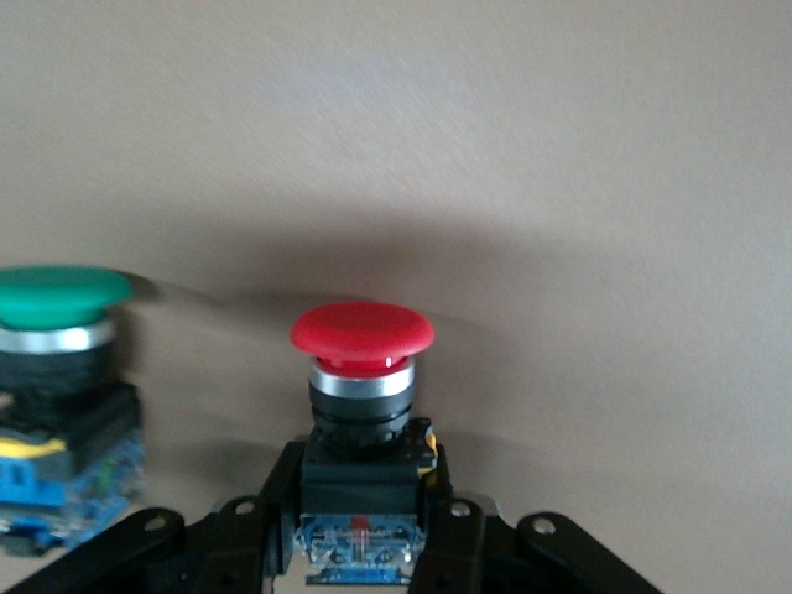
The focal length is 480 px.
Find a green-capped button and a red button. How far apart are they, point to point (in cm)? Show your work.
Green-capped button: pixel (42, 297), depth: about 11.8 cm
Red button: pixel (355, 337), depth: about 12.1 cm
Offset across the image: about 7.9 cm
Depth offset = 12.1 - 11.8 = 0.3 cm
Distance = sqrt(offset across the image^2 + depth offset^2) = sqrt(7.9^2 + 0.3^2) = 7.9 cm
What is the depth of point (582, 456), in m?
0.160
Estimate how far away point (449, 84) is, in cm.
13.5
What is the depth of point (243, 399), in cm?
15.4
